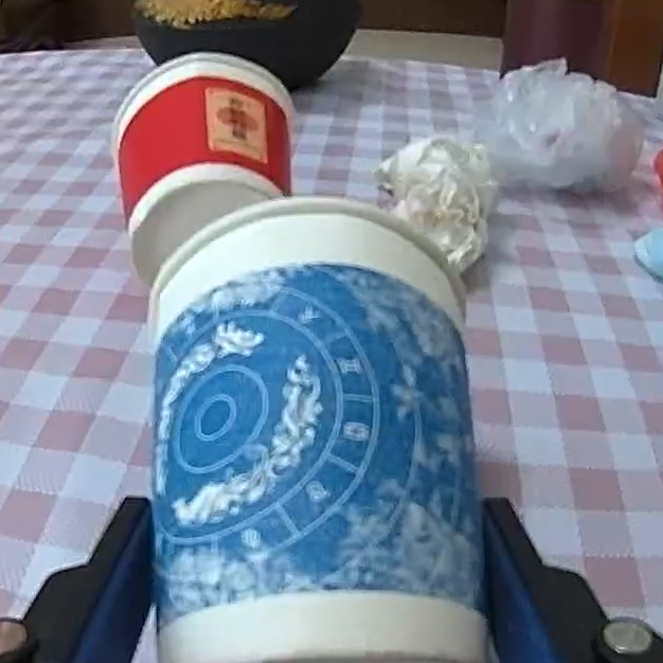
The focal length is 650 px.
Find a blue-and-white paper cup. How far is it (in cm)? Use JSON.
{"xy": [315, 448], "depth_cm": 9.3}
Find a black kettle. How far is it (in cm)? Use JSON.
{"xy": [273, 3], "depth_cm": 32.5}
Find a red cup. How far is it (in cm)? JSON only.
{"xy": [202, 138], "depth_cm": 19.2}
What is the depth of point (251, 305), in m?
0.109
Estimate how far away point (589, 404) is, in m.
0.182
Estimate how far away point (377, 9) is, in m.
2.358
